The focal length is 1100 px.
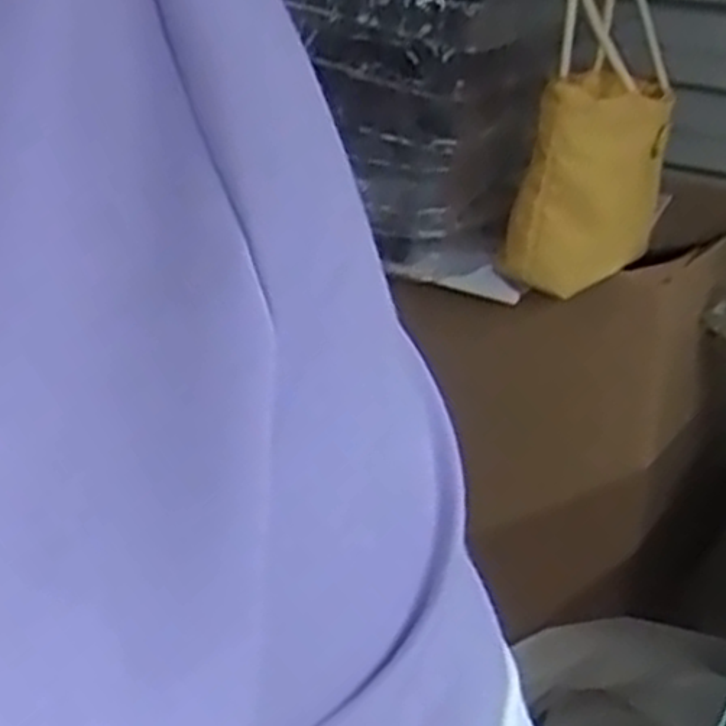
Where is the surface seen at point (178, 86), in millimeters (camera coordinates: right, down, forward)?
(-27, -41, 165)

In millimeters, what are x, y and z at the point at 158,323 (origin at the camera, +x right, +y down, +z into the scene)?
(-30, -6, 161)

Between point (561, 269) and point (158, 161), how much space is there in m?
0.616

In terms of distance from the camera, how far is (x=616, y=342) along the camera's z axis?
77.1 cm

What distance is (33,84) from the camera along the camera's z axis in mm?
157

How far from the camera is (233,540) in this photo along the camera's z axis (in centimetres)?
16.6

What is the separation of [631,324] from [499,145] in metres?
0.169

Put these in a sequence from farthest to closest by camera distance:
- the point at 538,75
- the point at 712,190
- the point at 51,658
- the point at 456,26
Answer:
the point at 712,190 > the point at 538,75 > the point at 456,26 > the point at 51,658

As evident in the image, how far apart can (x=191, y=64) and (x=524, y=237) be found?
0.604 meters

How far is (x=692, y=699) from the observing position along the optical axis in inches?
31.60

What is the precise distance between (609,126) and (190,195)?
636 mm

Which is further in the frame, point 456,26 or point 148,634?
point 456,26

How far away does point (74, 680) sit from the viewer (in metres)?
0.153

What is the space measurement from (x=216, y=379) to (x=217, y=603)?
0.112ft

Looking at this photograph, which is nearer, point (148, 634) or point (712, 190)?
point (148, 634)

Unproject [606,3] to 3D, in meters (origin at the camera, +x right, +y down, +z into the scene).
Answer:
(0.175, -0.257, 0.801)

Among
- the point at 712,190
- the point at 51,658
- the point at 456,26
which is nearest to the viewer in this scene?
the point at 51,658

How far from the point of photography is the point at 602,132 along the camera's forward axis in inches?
29.57

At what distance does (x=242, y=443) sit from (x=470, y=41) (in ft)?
2.007

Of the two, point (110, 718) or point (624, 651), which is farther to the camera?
point (624, 651)

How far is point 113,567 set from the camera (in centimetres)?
15.8

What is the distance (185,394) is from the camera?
0.163 m

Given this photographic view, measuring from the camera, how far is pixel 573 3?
759 millimetres
